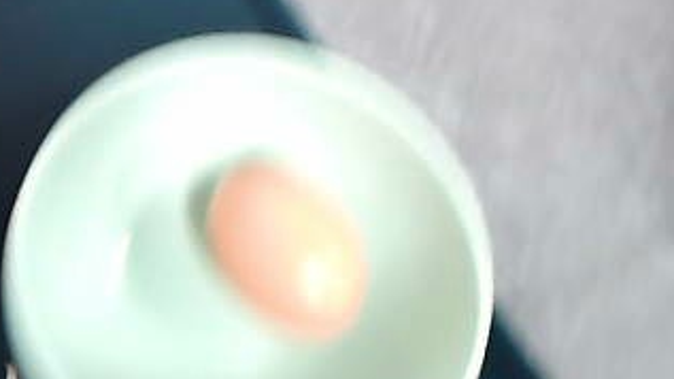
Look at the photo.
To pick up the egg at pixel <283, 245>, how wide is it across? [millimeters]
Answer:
43 millimeters.
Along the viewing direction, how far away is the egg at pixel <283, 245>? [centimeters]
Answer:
32.2 centimeters.
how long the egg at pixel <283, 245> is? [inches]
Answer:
2.5 inches.
